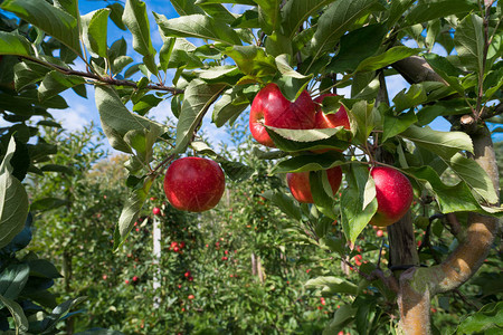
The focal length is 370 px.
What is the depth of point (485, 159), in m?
0.54
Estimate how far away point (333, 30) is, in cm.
40.9
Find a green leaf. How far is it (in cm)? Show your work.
Pixel: (197, 28)
Edges: (155, 20), (238, 36)
Apparent size = √((238 - 155)² + (36 - 20)²) = 85 px
True size ≈ 9.6 cm
Depth = focal length · true size / apparent size = 370 · 9.6 / 85 = 41.8 cm
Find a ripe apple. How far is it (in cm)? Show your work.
Pixel: (280, 113)
Edges: (249, 118), (314, 106)
Apparent size = √((314 - 249)² + (118 - 106)²) = 66 px
True size ≈ 7.3 cm
Depth = focal length · true size / apparent size = 370 · 7.3 / 66 = 40.9 cm
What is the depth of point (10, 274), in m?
0.56
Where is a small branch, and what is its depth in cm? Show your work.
Pixel: (103, 78)
Edges: (21, 57), (182, 93)
Apparent size = √((182 - 21)² + (93 - 57)²) = 165 px
True size ≈ 22.1 cm
Depth = focal length · true size / apparent size = 370 · 22.1 / 165 = 49.6 cm
